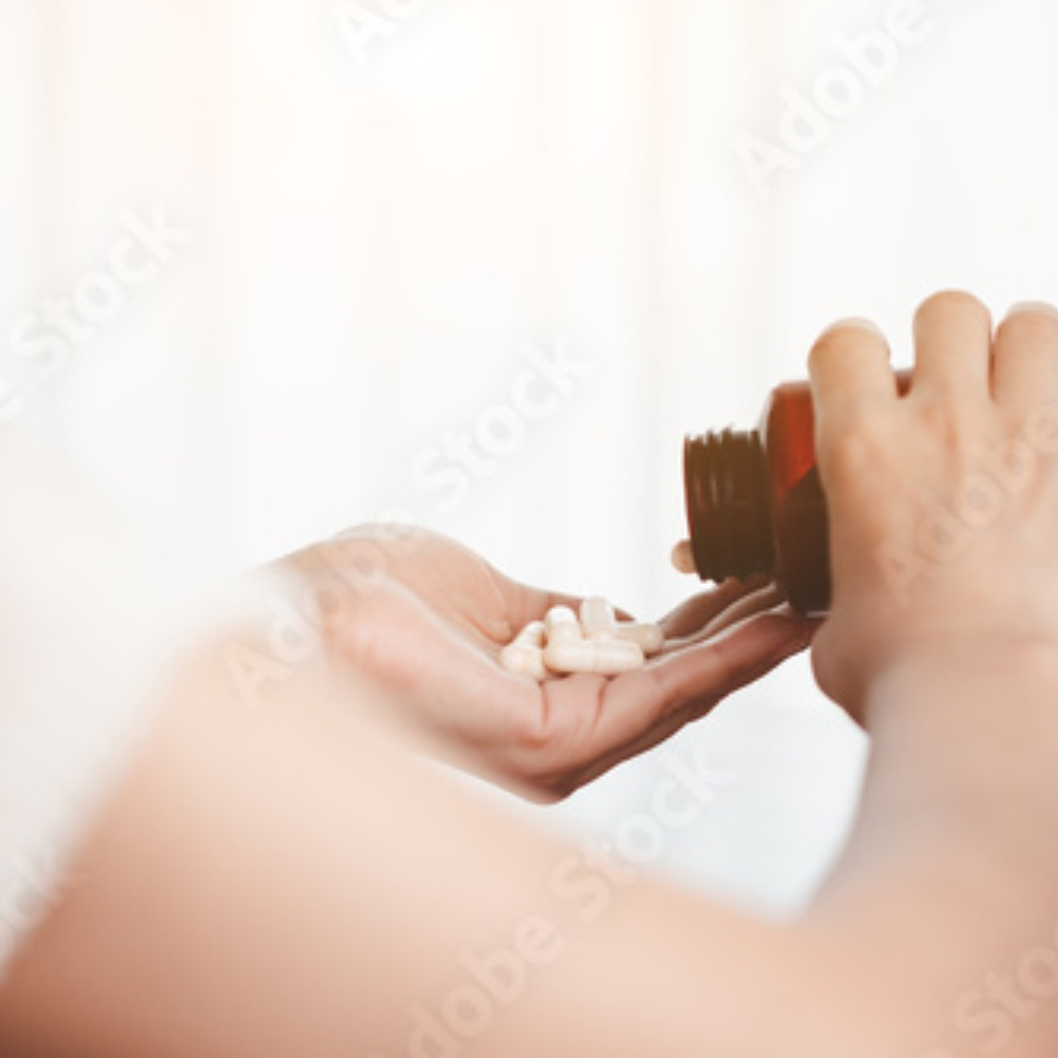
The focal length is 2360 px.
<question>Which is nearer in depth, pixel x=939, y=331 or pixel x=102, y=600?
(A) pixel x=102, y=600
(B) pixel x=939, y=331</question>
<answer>A</answer>
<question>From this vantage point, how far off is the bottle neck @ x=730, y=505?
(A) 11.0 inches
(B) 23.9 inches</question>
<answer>B</answer>
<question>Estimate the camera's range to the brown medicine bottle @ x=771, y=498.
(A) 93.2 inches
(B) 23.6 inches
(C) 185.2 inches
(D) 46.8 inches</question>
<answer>B</answer>
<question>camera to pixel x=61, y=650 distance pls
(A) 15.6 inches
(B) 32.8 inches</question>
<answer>A</answer>
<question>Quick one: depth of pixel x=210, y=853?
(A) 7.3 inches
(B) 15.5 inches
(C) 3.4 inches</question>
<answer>B</answer>
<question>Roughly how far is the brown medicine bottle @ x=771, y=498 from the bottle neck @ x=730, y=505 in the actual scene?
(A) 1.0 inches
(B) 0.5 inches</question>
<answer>B</answer>
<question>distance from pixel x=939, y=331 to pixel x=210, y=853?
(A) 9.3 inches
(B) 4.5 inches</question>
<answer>A</answer>
